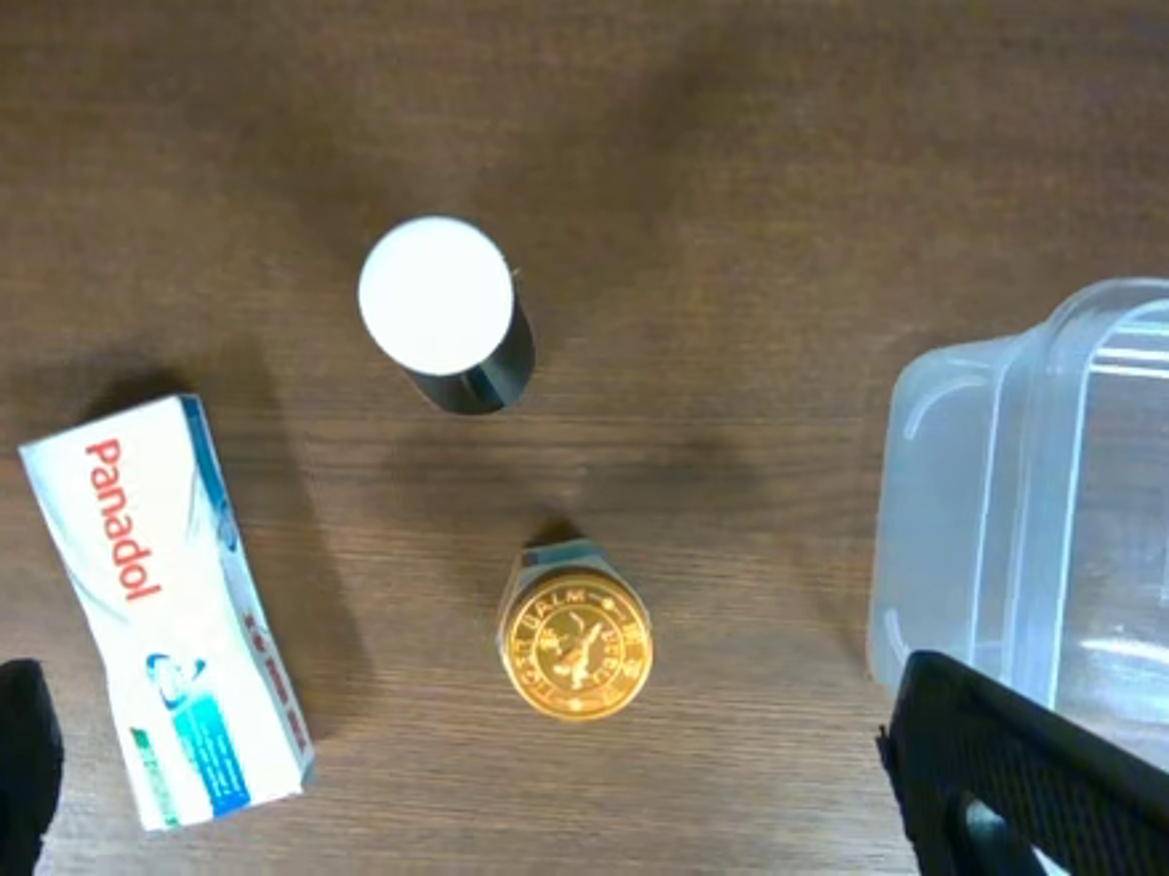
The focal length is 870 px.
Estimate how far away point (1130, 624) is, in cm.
27.2
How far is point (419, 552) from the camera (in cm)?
27.8
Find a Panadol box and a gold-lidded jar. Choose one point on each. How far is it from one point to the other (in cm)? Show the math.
Panadol box: pixel (161, 616), depth ≈ 24.7 cm
Gold-lidded jar: pixel (576, 643), depth ≈ 22.5 cm
Difference across the image ≈ 11.6 cm
Depth difference = 24.7 - 22.5 = 2.2 cm
Distance = √(difference across the image² + depth difference²) = √(11.6² + 2.2²) = 11.8 cm
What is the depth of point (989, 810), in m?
0.078
